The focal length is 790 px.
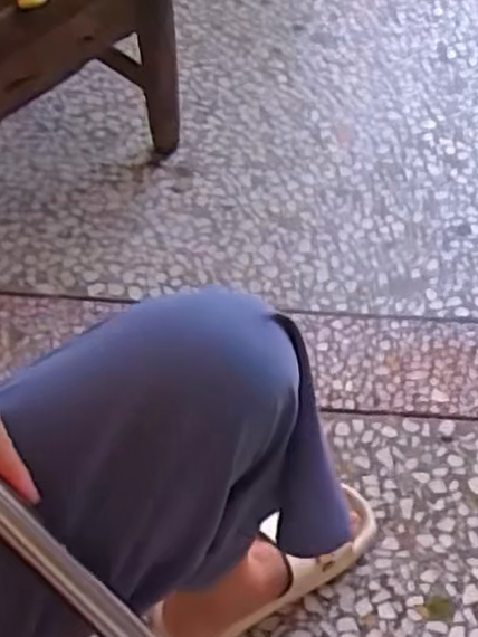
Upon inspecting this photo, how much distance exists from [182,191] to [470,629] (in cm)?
68.7

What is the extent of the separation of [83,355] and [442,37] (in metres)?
1.081

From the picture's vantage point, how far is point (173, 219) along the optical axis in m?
1.106

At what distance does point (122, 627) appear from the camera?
1.434 feet

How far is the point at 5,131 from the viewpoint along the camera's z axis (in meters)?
1.227

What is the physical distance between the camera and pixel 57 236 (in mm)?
1098

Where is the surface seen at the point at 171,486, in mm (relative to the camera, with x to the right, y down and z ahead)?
(-39, 98, 455)

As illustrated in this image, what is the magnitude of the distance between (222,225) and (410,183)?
27.5 cm

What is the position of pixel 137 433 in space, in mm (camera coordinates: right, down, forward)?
(-58, 66, 452)

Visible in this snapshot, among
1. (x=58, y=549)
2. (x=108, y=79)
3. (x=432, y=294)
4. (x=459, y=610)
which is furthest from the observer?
(x=108, y=79)

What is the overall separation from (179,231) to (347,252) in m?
0.232

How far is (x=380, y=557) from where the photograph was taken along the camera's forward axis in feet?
2.634

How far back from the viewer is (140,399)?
451mm

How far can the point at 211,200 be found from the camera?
112.1 cm

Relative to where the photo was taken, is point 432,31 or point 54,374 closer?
point 54,374

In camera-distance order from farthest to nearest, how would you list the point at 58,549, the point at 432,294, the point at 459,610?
the point at 432,294 > the point at 459,610 > the point at 58,549

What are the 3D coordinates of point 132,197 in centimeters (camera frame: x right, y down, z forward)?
(-15.1, -17.1, 113.7)

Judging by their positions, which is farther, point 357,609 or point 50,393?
point 357,609

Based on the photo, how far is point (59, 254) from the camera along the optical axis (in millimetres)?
1076

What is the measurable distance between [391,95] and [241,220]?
1.160 feet

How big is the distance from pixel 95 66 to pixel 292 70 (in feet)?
1.030

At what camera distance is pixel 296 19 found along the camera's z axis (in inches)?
54.44

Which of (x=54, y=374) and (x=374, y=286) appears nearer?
(x=54, y=374)
